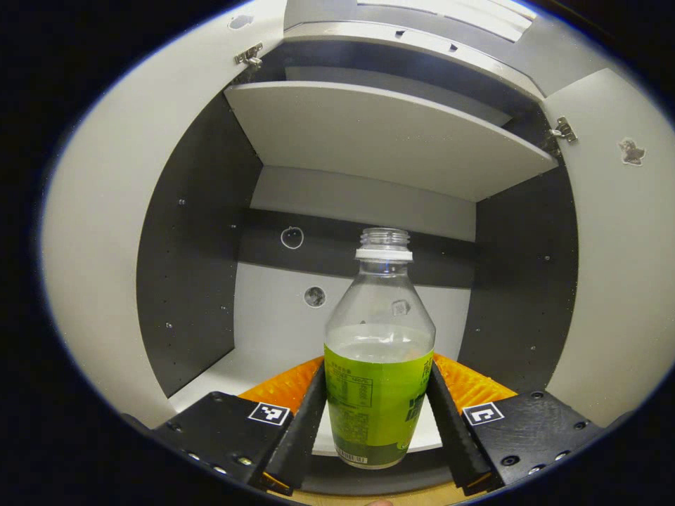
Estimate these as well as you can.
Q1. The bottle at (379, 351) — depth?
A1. 0.097 meters

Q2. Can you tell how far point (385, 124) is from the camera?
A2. 0.244 meters

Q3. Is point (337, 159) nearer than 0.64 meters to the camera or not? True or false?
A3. true

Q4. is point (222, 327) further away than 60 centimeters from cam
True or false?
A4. false

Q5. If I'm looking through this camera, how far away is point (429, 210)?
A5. 0.410 meters

